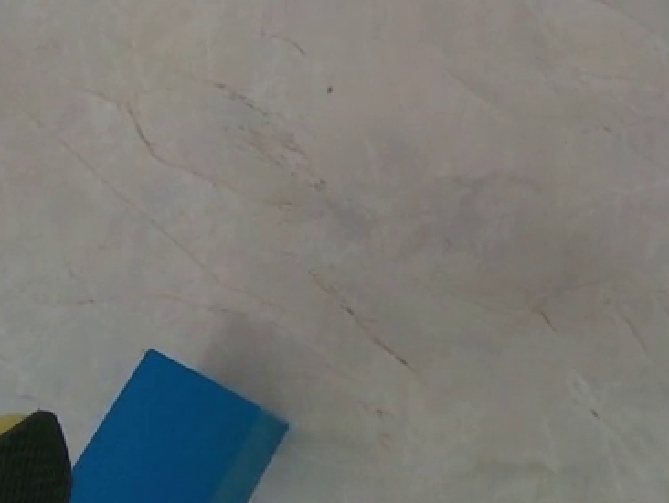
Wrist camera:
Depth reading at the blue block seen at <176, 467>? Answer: 7 inches
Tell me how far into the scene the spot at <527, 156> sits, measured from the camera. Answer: 8 inches
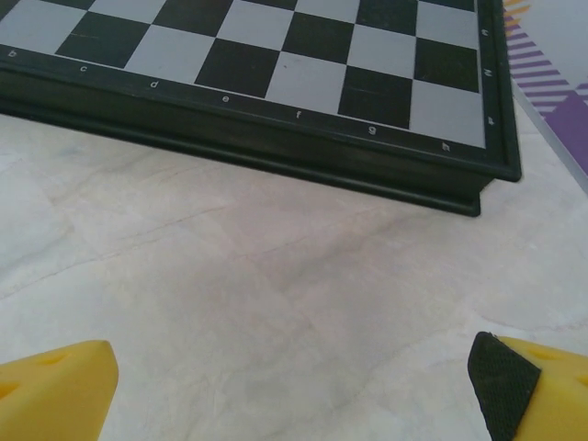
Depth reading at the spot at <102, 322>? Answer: 7 inches
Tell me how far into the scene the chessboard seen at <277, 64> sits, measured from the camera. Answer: 8 inches
